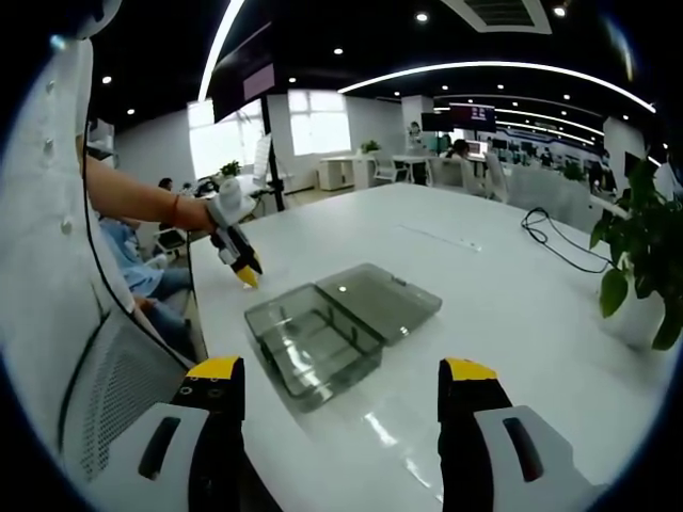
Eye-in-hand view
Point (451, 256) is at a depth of 47 centimeters.
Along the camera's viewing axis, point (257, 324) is 30 centimeters out.
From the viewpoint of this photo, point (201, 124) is 348 centimeters away.
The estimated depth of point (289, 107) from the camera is 429 centimeters.
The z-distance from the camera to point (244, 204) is 37 centimeters.
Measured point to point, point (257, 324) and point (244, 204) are 21 centimeters apart.
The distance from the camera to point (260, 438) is 17 centimeters.
